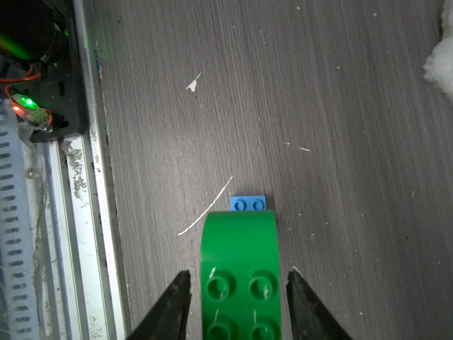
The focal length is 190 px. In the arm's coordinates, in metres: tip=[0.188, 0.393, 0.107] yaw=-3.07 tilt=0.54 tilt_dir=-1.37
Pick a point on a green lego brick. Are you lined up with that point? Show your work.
Green lego brick: pixel (239, 248)
Going straight down, the gripper lands at: (243, 280)
Gap right in the picture ≈ 0.000 m
Gap up in the picture ≈ 0.021 m
Picture right, in the arm's axes = (cos(yaw), sin(yaw)) = (cos(-3.07), sin(-3.07)) = (-0.997, -0.072)
Picture up, in the arm's axes = (-sin(yaw), cos(yaw)) = (0.072, -0.997)
Move = gap right × picture right + gap up × picture up = 0.000 × (-0.997, -0.072) + 0.021 × (0.072, -0.997) = (0.002, -0.021) m
Goal = tip + move = (0.188, 0.393) + (0.002, -0.021) = (0.190, 0.372) m
Distance to move = √(0.002² + (-0.021)²) = 0.021 m
Lined up (within 0.02 m)? 0.021 ≥ 0.02, so no
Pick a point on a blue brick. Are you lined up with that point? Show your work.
Blue brick: pixel (243, 203)
Going straight down, the gripper lands at: (243, 280)
Gap right in the picture ≈ -0.006 m
Gap up in the picture ≈ 0.029 m
Picture right, in the arm's axes = (cos(yaw), sin(yaw)) = (cos(-3.07), sin(-3.07)) = (-0.997, -0.072)
Picture up, in the arm's axes = (-sin(yaw), cos(yaw)) = (0.072, -0.997)
Move = gap right × picture right + gap up × picture up = -0.006 × (-0.997, -0.072) + 0.029 × (0.072, -0.997) = (0.008, -0.028) m
Goal = tip + move = (0.188, 0.393) + (0.008, -0.028) = (0.196, 0.365) m
Distance to move = √(0.008² + (-0.028)²) = 0.029 m
Lined up (within 0.02 m)? 0.029 ≥ 0.02, so no
